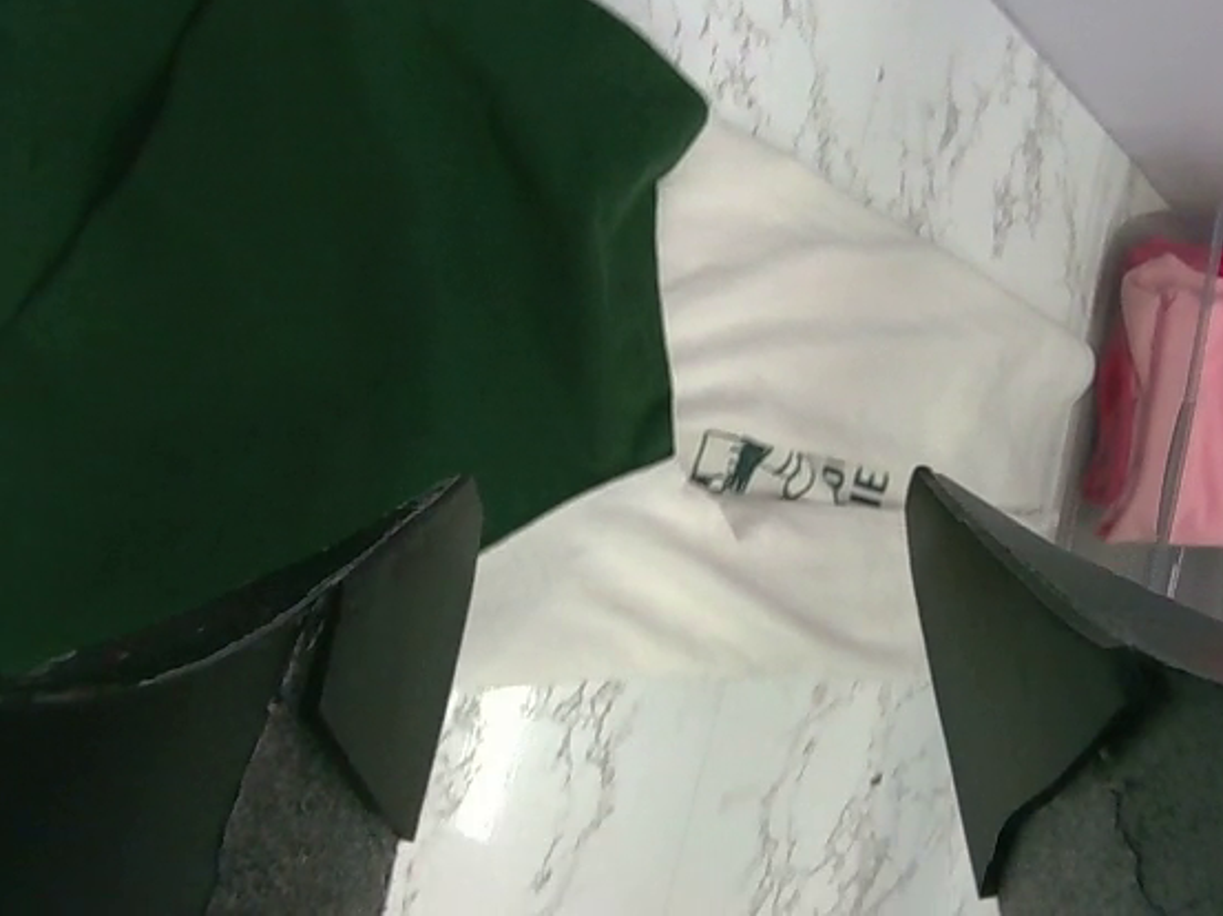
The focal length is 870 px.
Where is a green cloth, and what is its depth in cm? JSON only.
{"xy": [363, 279], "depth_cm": 28.1}
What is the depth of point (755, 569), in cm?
41.9
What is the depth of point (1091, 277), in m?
0.65
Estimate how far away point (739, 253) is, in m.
0.40
